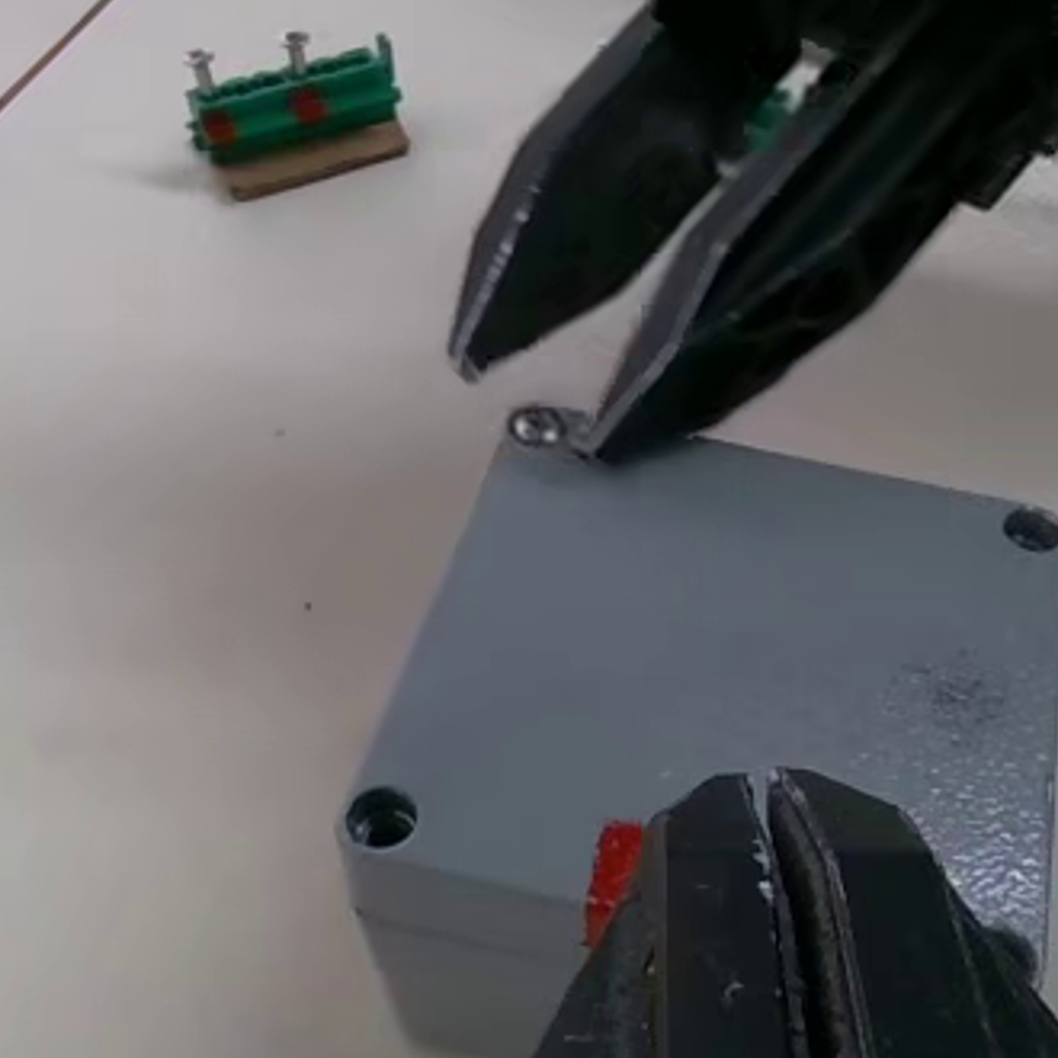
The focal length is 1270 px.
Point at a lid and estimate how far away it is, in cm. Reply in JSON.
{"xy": [722, 636], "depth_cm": 14.6}
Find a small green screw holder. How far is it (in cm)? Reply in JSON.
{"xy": [293, 117], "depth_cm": 27.6}
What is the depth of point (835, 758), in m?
0.138
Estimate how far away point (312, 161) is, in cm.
27.9
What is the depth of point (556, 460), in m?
0.159
